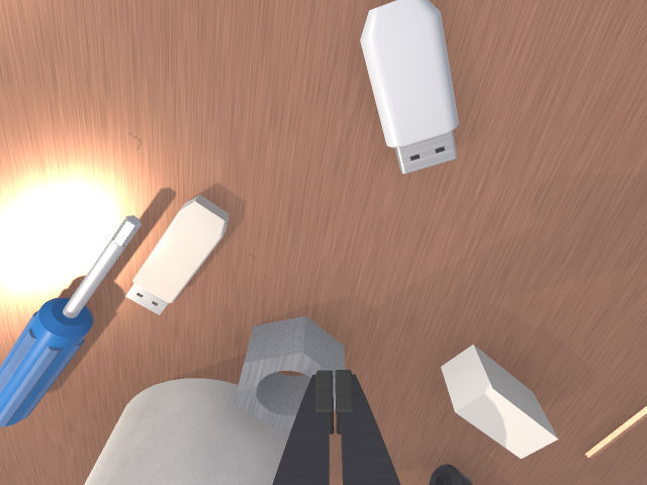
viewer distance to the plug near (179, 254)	13.8 cm
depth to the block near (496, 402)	14.9 cm
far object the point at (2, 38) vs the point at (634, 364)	the point at (634, 364)
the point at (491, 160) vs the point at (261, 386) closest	the point at (491, 160)
